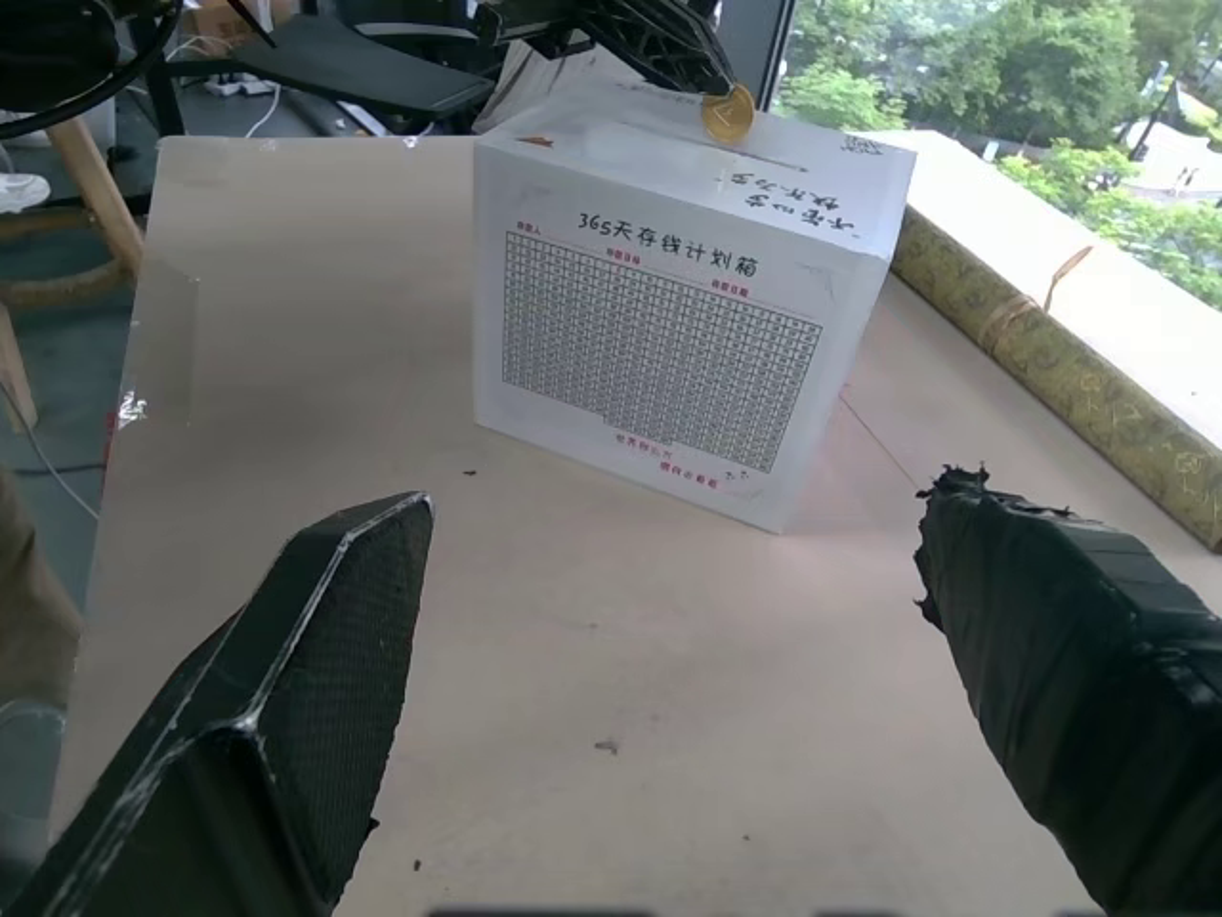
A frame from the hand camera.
Q1. how wide would u say the box near 676,285 is
(Unit: m)
A1. 0.160 m.

